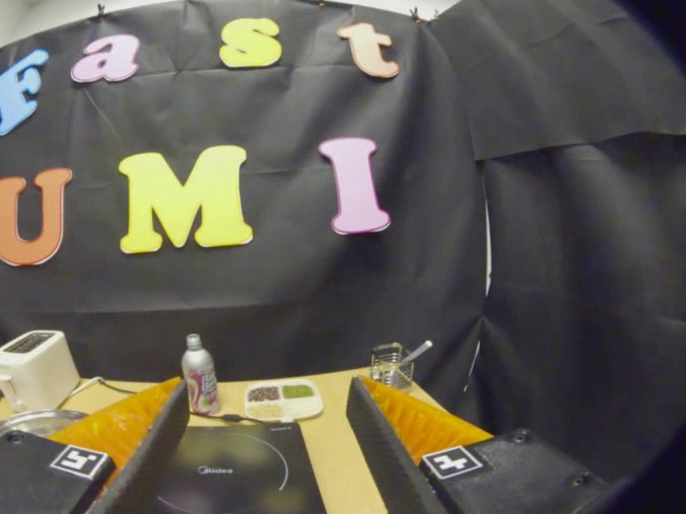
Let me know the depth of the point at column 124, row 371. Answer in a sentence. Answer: Measured from the camera, the point at column 124, row 371 is 70.0 cm away.
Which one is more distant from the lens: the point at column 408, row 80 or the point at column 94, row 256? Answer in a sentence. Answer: Of the point at column 408, row 80 and the point at column 94, row 256, the camera is farther from the point at column 408, row 80.
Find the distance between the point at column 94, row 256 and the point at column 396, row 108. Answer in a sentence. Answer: As the crow flies, the point at column 94, row 256 to the point at column 396, row 108 is 99.4 cm.
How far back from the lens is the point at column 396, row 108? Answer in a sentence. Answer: In camera coordinates, the point at column 396, row 108 has a depth of 84.7 cm.
